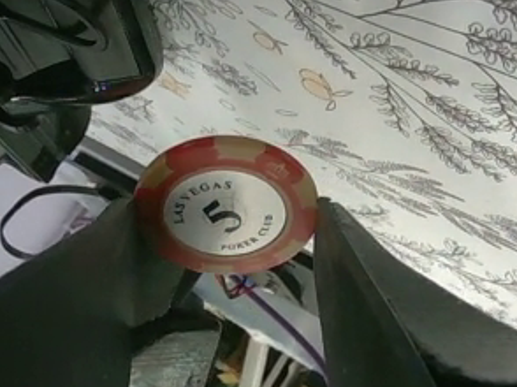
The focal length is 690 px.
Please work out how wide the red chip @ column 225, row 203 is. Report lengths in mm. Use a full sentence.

The breadth of the red chip @ column 225, row 203 is about 38 millimeters.

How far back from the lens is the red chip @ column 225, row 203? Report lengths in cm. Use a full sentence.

The red chip @ column 225, row 203 sits 14.4 centimeters from the camera.

